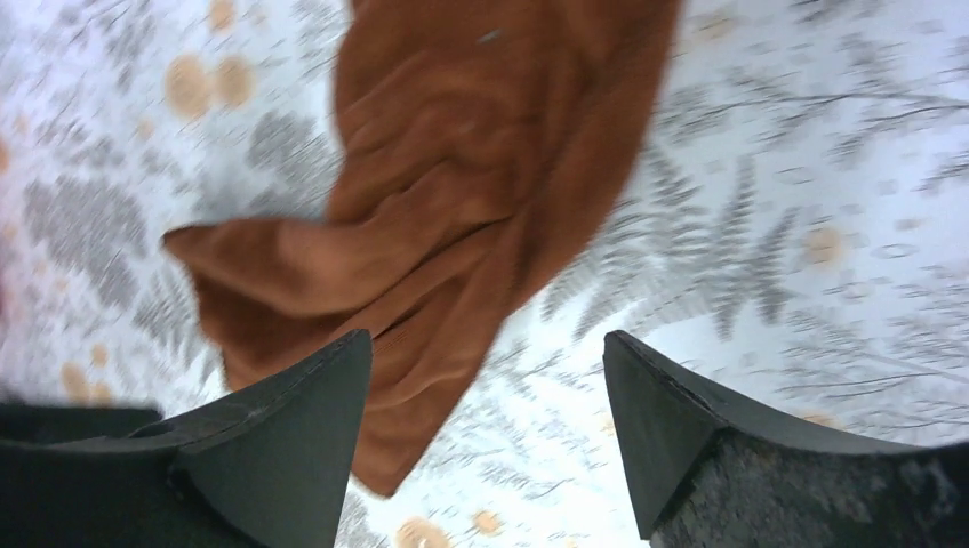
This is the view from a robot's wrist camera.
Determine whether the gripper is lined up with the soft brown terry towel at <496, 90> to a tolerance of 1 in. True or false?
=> true
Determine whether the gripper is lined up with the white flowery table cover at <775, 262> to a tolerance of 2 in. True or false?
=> false
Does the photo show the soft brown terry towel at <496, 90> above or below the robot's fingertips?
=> above
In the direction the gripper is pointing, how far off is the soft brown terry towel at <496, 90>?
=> 11.8 cm
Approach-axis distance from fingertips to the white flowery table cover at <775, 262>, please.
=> 5.3 cm
